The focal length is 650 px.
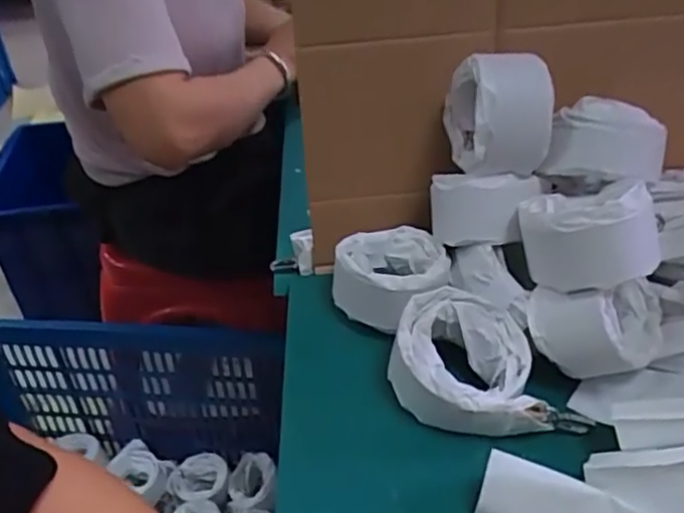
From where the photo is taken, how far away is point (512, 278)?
1.600 feet

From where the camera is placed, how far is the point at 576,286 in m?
0.44

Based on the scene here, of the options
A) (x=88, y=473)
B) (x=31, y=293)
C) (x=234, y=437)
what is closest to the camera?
(x=88, y=473)

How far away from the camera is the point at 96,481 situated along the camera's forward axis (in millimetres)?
337

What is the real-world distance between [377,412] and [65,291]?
4.463 feet

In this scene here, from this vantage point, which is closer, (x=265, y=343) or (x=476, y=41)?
(x=476, y=41)

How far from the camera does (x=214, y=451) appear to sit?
1.17m

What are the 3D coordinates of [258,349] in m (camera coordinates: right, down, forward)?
(-0.128, 0.143, 0.994)

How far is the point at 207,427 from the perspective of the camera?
120.3 centimetres

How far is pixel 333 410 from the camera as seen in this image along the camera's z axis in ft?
1.60

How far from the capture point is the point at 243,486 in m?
1.12

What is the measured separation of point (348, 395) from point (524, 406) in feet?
0.45

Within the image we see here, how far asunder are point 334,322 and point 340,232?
8.5cm

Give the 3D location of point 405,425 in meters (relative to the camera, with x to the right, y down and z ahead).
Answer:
(0.045, 0.121, 0.469)

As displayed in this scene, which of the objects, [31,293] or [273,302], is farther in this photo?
[31,293]

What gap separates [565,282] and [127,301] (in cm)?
83.3

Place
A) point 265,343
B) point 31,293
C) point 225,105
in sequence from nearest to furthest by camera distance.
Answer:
point 225,105 → point 265,343 → point 31,293

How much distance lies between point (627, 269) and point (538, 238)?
60mm

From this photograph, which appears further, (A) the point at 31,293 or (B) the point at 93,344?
(A) the point at 31,293

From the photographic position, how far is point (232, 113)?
2.301 ft

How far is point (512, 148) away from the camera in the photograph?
47.4cm

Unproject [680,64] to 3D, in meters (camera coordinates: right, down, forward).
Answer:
(0.305, -0.173, 0.591)

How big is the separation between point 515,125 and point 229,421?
0.91m
